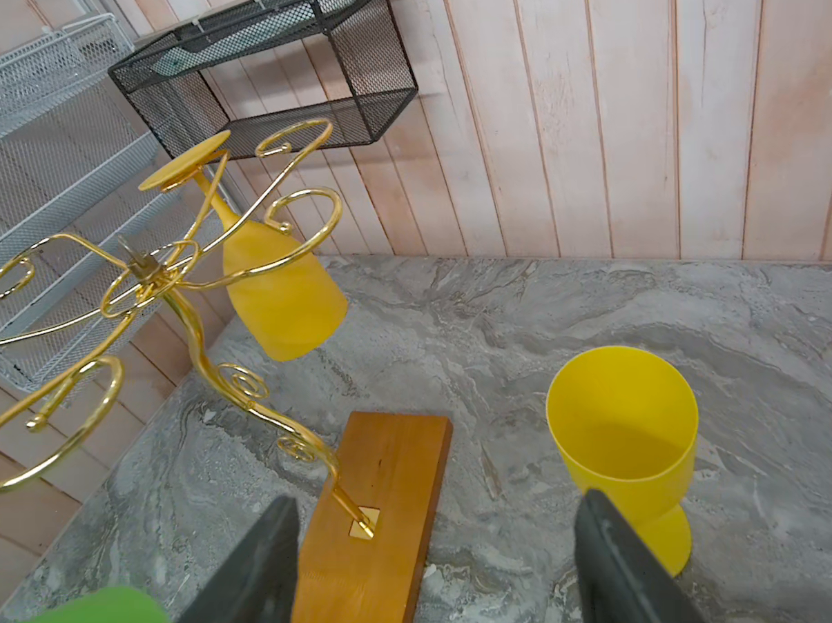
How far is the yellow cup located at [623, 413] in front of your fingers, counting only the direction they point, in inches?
7.2 inches
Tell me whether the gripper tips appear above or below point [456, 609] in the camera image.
Above
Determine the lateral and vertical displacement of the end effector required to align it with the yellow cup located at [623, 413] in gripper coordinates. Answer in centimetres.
Right 13.2 centimetres, down 14.9 centimetres
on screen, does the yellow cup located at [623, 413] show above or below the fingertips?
Above
